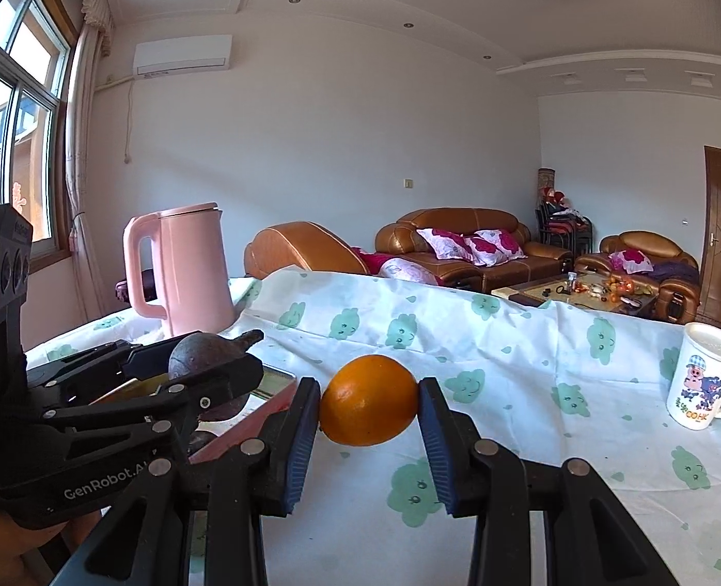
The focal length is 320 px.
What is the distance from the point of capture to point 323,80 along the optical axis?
2336 mm

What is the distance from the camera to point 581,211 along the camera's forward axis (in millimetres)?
3502

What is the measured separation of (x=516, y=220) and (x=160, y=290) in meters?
3.82

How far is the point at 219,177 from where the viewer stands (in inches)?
85.43

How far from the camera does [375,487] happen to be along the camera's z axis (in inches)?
8.04

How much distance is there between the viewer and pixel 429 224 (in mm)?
2874

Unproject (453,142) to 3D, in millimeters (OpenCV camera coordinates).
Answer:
(1020, -1671, 3125)

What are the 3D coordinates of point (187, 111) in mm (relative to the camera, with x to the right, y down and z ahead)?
(-1336, -1413, 1893)

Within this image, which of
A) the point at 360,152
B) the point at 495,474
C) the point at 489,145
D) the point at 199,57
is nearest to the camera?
the point at 495,474

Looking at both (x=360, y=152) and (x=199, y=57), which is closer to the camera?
(x=199, y=57)

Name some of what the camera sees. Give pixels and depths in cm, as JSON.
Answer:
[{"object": "desk", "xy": [517, 393], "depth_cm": 29.3}, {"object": "orange", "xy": [369, 399], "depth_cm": 10.7}]

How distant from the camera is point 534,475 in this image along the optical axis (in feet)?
0.20

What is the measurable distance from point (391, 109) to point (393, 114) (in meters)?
0.06

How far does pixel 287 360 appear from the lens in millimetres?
386

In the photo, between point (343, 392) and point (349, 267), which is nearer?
point (343, 392)

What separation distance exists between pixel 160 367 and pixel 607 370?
0.46 metres

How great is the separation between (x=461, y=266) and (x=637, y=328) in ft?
6.90

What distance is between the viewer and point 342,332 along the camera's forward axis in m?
0.47
